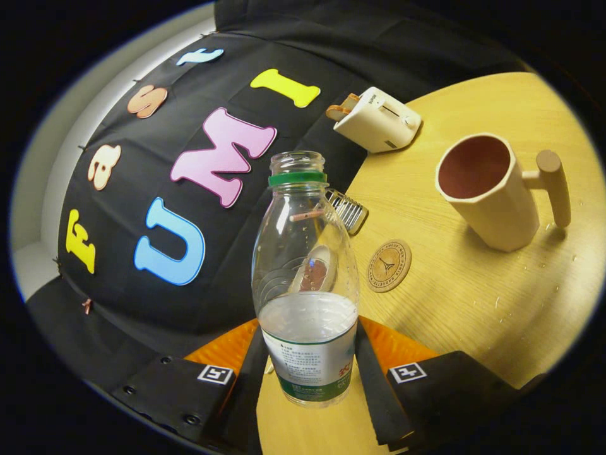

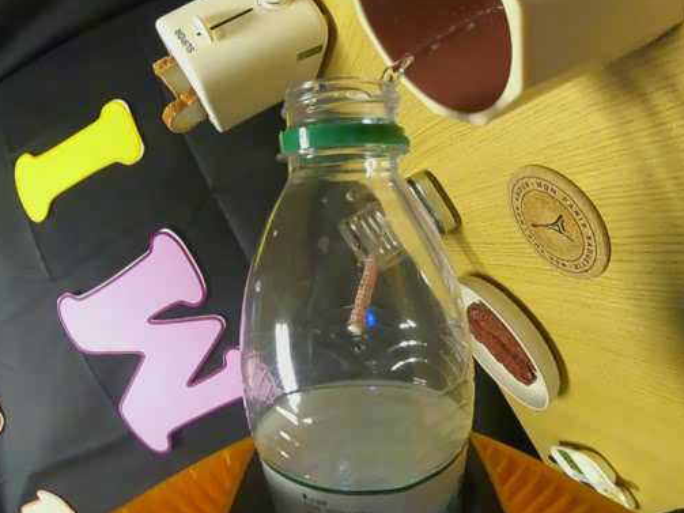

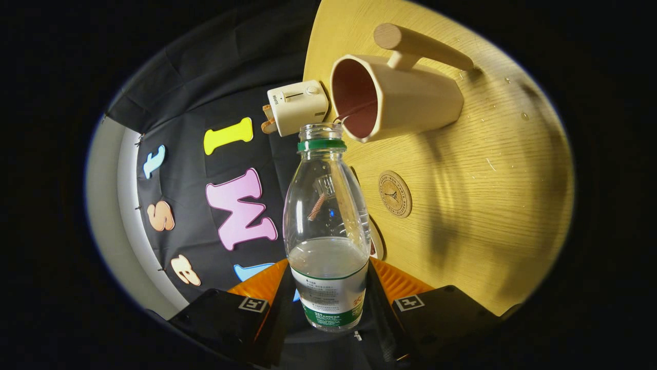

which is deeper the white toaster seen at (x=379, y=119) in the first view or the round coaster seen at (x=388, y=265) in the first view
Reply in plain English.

The white toaster, I'd say.

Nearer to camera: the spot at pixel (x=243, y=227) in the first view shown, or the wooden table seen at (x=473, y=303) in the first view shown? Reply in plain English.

The wooden table seen at (x=473, y=303) in the first view shown, I think.

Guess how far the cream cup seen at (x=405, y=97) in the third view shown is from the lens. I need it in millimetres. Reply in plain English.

Looks like 85 millimetres.

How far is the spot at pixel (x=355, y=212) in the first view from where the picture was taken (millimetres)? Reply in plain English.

Roughly 438 millimetres.

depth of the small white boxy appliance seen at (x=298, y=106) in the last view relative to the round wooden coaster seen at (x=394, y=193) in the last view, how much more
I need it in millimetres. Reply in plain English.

I'd say 89 millimetres.

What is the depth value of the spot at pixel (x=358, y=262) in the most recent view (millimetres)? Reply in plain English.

101 millimetres.

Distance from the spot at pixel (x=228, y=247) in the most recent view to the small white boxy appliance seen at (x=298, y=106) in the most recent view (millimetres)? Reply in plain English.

Around 700 millimetres.

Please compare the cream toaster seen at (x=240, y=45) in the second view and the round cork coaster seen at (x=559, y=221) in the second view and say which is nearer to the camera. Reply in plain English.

The round cork coaster, I think.

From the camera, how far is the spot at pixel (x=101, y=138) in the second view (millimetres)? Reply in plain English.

Maybe 713 millimetres.

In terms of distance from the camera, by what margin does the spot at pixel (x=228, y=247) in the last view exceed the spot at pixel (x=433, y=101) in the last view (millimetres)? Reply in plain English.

Looks like 516 millimetres.

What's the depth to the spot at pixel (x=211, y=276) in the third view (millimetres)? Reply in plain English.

The spot at pixel (x=211, y=276) in the third view sits about 582 millimetres away.

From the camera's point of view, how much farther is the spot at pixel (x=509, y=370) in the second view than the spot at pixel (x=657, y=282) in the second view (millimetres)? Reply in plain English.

Looks like 234 millimetres.

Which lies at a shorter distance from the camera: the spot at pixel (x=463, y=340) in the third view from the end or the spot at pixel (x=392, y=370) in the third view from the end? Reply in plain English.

The spot at pixel (x=392, y=370) in the third view from the end, it seems.

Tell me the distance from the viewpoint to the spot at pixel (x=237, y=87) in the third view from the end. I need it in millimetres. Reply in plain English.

Approximately 609 millimetres.

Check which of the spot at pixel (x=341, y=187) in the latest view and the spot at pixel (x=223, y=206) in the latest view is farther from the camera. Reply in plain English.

The spot at pixel (x=223, y=206) in the latest view is more distant.

